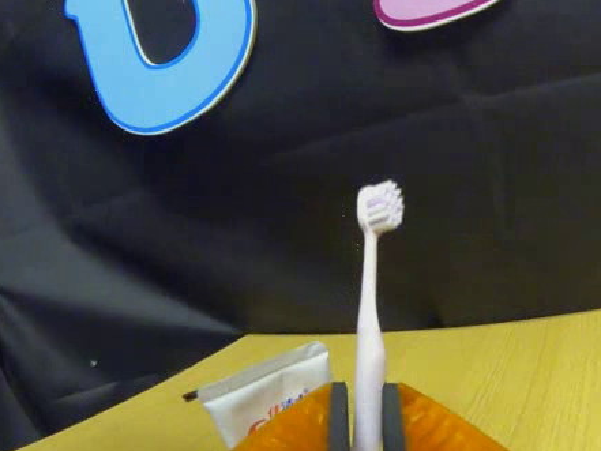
What distance separates the spot at [297, 412] from the camera? Reply in plain English. -> Close to 12.6 centimeters.
quick check: the spot at [71, 345] or the spot at [393, 61] closer to cam? Reply in plain English. -> The spot at [393, 61] is closer.
What's the straight distance from the spot at [71, 345] over to the spot at [440, 359]? Reply in plain English. -> Roughly 66.2 centimeters.
What is the true 3D distance from the spot at [117, 224] to the spot at [297, 412]? Reply in plain English. -> Looks like 56.5 centimeters.
For this image, determine the depth of the spot at [131, 82]. Reply in plain English. -> It's 49.2 centimeters away.
Measure the spot at [393, 61] to the spot at [131, 82], straight line. Reply in plain English. -> Close to 33.1 centimeters.
Taking the spot at [440, 359] as the closer one, how much farther is the spot at [340, 240]? Reply in plain English. -> by 6.6 centimeters
